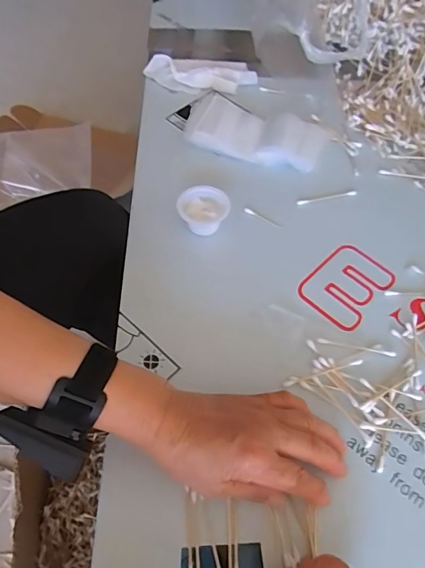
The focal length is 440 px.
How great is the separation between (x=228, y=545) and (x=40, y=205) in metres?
0.357

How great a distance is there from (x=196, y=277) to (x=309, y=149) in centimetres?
22.4

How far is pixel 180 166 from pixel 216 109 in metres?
0.098

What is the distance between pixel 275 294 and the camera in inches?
17.08

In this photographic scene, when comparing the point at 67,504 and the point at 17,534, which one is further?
the point at 67,504

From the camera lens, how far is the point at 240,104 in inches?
23.44

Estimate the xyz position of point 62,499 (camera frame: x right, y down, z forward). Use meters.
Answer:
(-0.238, 0.343, 0.681)

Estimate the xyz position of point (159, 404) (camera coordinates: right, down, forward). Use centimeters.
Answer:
(-3.7, 8.6, 30.8)

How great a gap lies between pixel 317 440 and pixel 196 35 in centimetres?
65.3

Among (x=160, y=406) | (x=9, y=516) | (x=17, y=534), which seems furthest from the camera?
(x=9, y=516)

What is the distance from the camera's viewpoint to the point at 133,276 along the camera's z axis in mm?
443

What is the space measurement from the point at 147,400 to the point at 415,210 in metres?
0.374

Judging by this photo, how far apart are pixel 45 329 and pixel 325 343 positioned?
24.4 centimetres

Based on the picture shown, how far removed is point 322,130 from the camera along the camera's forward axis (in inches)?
21.73

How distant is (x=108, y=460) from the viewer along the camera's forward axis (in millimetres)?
345

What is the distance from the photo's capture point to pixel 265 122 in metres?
0.555

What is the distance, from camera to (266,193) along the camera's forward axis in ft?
1.636

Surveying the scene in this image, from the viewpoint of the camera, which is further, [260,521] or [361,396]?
[361,396]

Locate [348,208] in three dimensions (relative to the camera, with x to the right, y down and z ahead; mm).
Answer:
(156, -86, 503)

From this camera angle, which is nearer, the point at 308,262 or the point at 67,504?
the point at 308,262

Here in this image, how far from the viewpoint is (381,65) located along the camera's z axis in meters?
0.632

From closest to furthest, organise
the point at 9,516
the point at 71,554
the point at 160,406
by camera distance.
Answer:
the point at 160,406 < the point at 71,554 < the point at 9,516

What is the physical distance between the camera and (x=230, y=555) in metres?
0.311
